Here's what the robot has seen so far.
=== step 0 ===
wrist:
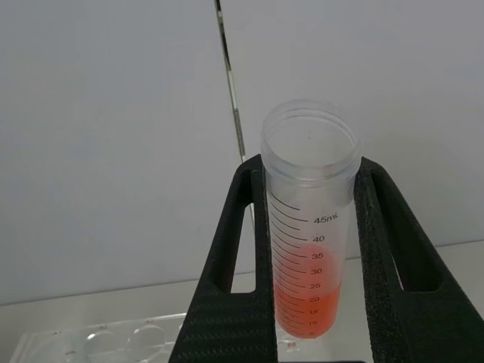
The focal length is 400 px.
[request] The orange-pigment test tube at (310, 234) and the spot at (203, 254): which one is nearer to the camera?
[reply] The orange-pigment test tube at (310, 234).
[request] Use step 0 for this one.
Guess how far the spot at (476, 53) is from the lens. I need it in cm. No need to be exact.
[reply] 31 centimeters.
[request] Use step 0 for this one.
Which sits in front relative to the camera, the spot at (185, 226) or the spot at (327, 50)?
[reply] The spot at (327, 50).
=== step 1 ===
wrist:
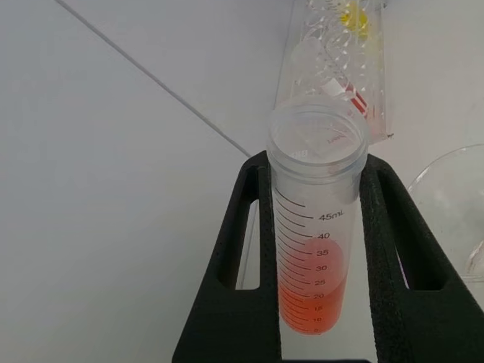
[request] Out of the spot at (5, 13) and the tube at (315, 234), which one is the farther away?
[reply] The spot at (5, 13).
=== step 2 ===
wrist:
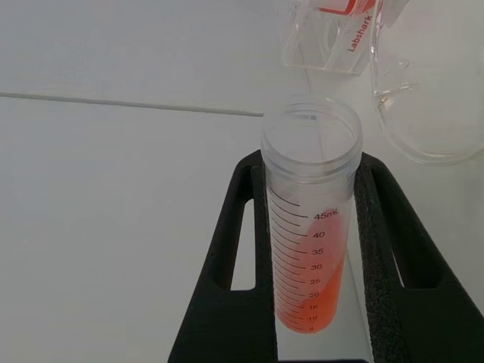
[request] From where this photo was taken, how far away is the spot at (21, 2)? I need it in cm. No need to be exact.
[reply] 43 centimeters.
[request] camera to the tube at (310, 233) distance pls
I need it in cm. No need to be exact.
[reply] 13 centimeters.
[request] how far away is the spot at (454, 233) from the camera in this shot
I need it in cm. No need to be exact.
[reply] 25 centimeters.
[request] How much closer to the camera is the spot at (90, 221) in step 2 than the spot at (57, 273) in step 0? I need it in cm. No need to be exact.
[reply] 12 centimeters.
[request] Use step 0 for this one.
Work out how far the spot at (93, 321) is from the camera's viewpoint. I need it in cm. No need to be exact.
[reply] 44 centimeters.
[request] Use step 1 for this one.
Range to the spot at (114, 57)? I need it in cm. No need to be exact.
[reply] 40 centimeters.
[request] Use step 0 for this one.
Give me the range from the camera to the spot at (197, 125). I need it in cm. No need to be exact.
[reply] 35 centimeters.
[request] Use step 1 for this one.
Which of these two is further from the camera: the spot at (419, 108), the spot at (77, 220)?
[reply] The spot at (419, 108).
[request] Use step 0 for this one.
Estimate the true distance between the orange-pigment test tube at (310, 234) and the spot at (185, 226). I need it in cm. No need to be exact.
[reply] 30 centimeters.
